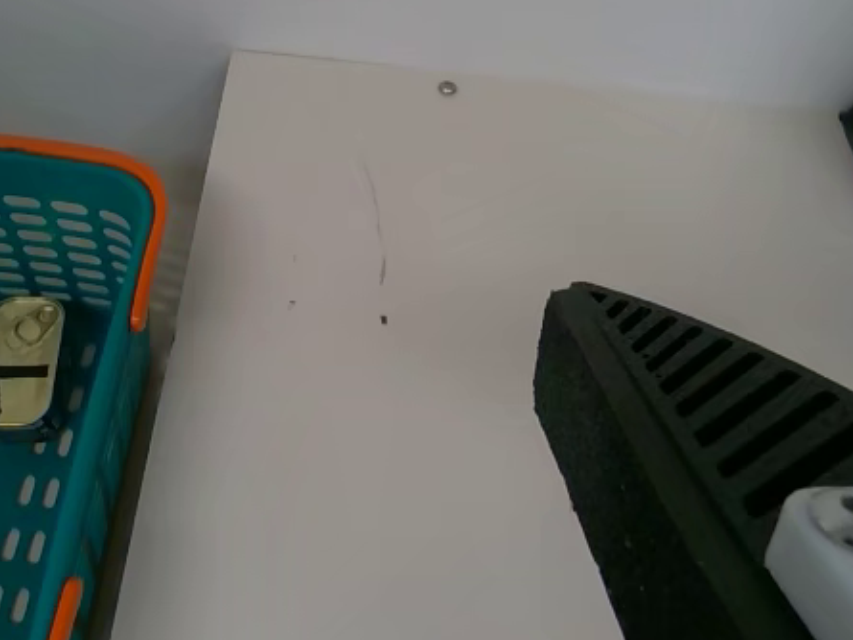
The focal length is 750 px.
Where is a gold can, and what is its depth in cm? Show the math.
Position in the image: (25, 359)
Edges: (26, 297), (26, 428)
Size in the image = 428 - 297 = 131 px
Real size: about 9.9 cm
Depth = focal length * real size / size in the image = 750 * 9.9 / 131 = 56.7 cm
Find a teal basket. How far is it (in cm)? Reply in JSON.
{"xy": [117, 351], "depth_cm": 37.7}
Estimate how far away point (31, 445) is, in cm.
54.7
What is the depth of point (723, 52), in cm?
55.6
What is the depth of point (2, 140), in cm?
47.9
